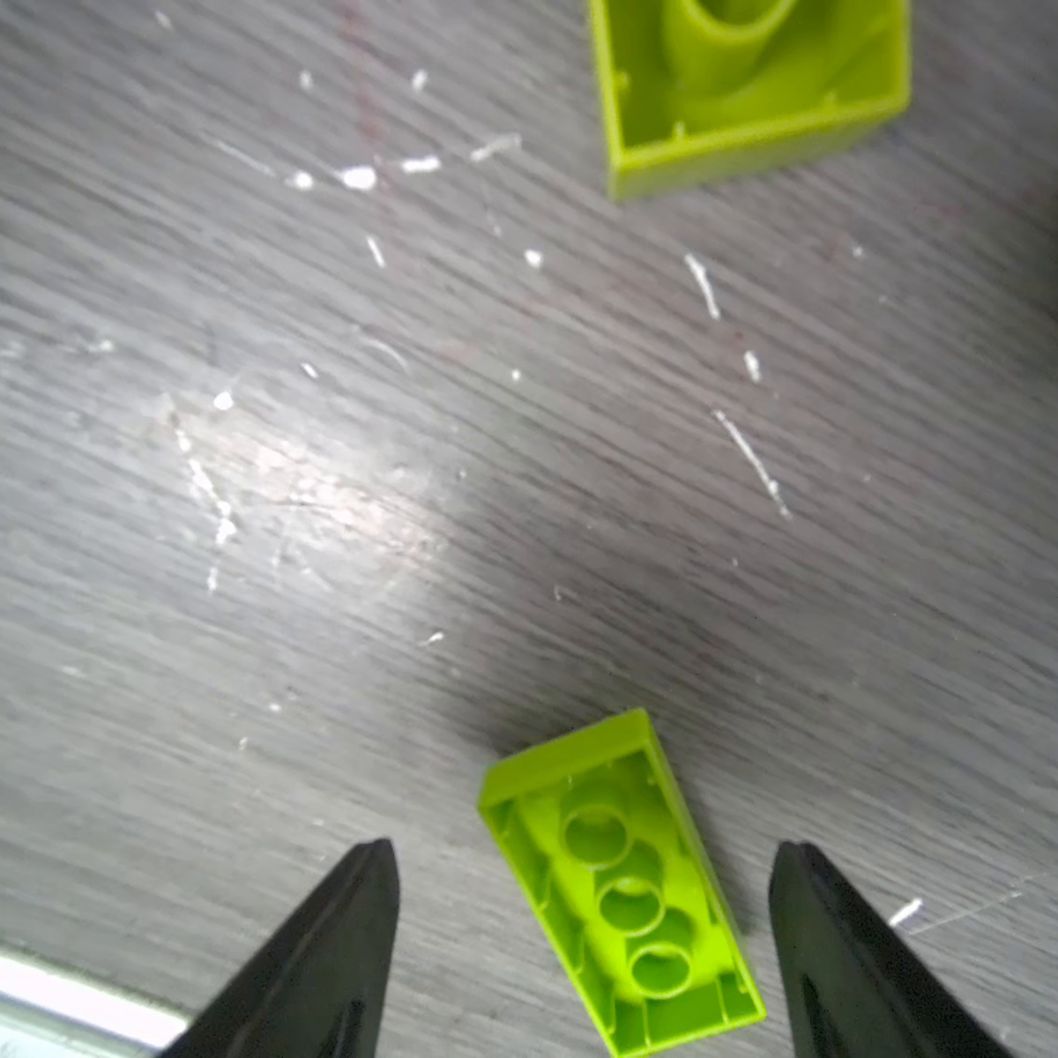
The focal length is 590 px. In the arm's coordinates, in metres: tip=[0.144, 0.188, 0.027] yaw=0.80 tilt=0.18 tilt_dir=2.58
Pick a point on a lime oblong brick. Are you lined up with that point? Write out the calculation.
Lime oblong brick: pixel (620, 889)
Going straight down, the gripper lands at: (602, 833)
Error right in the image: about 0.003 m
Error up in the image: about -0.016 m
Image right, in the arm's axes = (cos(yaw), sin(yaw)) = (cos(0.80), sin(0.80)) = (0.697, 0.717)
Image up, in the arm's axes = (-sin(yaw), cos(yaw)) = (-0.717, 0.697)
Move = error right * image right + error up * image up = 0.003 * (0.697, 0.717) + (-0.016) * (-0.717, 0.697) = (0.014, -0.009) m
New position = tip + move = (0.144, 0.188) + (0.014, -0.009) = (0.158, 0.179) m
Length of the move = sqrt(0.014^2 + (-0.009)^2) = 0.017 m
Lined up (within 0.02 m)? 0.017 < 0.02, so yes
